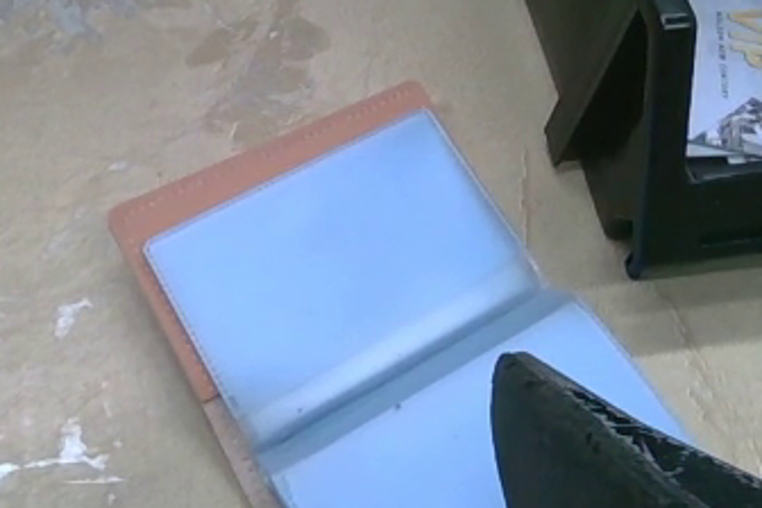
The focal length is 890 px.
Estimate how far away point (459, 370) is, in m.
0.225
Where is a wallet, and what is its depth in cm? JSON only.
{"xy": [341, 286], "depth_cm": 23.7}
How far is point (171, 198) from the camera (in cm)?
24.1
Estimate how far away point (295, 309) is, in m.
0.233
